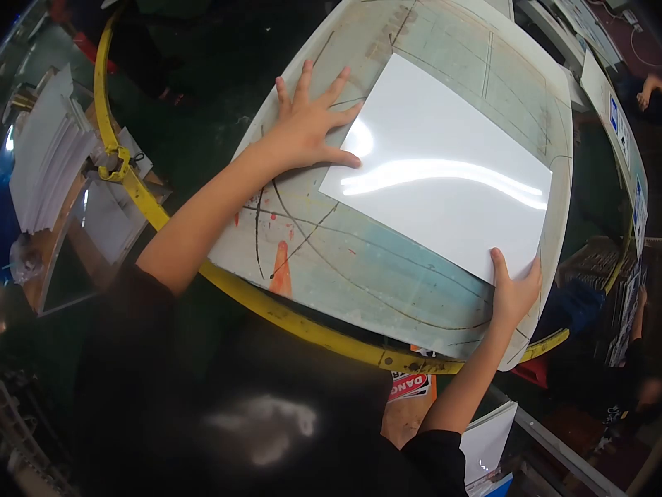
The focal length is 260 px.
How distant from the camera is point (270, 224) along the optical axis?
11.96 inches

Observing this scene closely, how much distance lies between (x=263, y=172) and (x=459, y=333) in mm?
360

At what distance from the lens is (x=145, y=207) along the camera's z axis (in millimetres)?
414

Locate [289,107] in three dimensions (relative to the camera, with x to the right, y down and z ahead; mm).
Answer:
(-50, -171, 273)

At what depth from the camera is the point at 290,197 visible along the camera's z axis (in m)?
0.305

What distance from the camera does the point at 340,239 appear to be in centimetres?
31.4

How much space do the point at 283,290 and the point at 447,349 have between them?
273mm

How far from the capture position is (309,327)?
45.8 centimetres

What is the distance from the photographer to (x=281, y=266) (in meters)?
0.308

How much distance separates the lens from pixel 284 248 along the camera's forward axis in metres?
0.307

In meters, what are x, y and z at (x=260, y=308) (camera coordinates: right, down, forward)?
(-0.132, 0.111, 0.455)

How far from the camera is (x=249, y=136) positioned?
29.4 cm

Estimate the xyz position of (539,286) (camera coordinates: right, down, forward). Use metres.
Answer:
(0.314, 0.055, 0.283)

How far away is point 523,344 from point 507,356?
48 mm

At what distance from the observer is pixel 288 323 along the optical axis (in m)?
0.456
